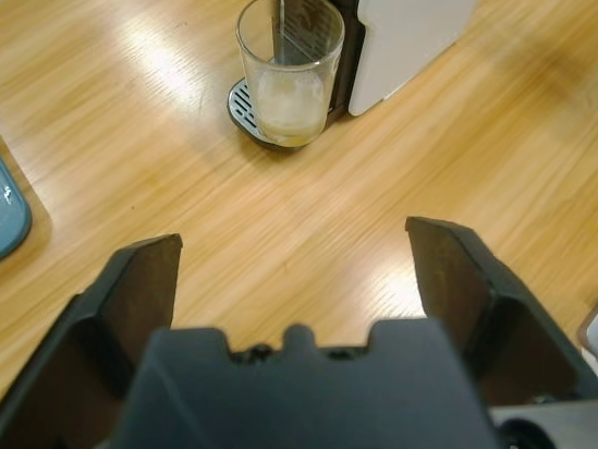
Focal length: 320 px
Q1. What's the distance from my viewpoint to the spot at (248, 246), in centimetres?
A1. 28.1 centimeters

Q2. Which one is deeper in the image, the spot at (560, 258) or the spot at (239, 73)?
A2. the spot at (239, 73)

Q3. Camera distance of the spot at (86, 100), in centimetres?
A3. 33.6 centimeters

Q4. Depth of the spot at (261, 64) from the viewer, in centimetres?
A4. 22.3 centimeters

